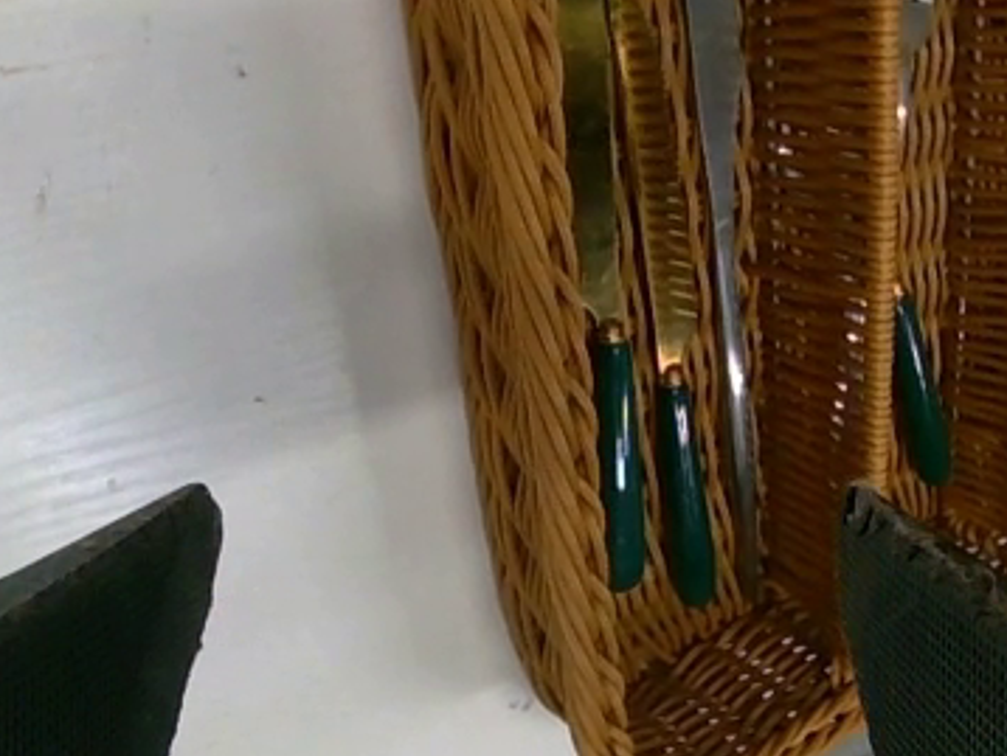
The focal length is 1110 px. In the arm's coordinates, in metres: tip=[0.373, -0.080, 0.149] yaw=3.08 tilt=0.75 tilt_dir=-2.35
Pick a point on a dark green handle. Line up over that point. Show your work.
Dark green handle: at (682, 465)
Spot straight below the gripper: (240, 289)
Gap right in the picture ≈ 0.121 m
Gap up in the picture ≈ -0.067 m
Picture right, in the arm's axes = (cos(yaw), sin(yaw)) = (cos(3.08), sin(3.08)) = (-0.998, 0.062)
Picture up, in the arm's axes = (-sin(yaw), cos(yaw)) = (-0.062, -0.998)
Move = gap right · picture right + gap up · picture up = 0.121 · (-0.998, 0.062) + (-0.067) · (-0.062, -0.998) = (-0.117, 0.074) m
Target = tip + move = (0.373, -0.080) + (-0.117, 0.074) = (0.256, -0.006) m
Distance to move = √((-0.117)² + 0.074²) = 0.138 m
Lined up already (within 0.02 m)? 0.138 ≥ 0.02, so no
